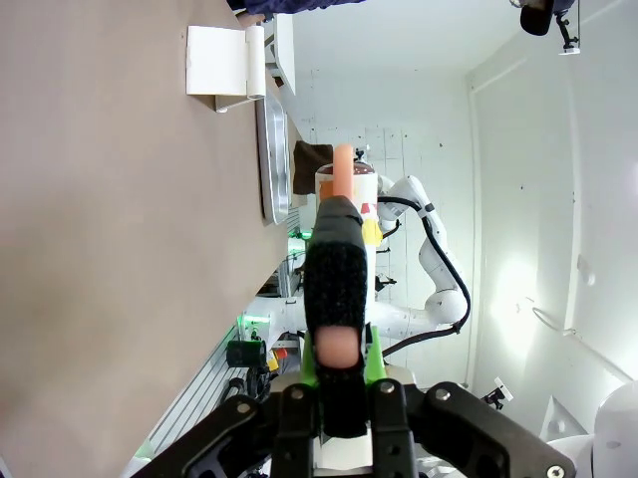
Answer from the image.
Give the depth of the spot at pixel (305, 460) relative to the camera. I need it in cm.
It's 7.9cm away.
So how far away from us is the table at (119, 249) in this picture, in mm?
About 272mm.
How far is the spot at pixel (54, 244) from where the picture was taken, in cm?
19.1cm, roughly.
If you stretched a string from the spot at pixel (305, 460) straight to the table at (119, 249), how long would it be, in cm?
I'd say 26.4cm.
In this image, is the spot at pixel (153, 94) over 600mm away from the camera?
No.
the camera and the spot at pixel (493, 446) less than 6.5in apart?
Yes.
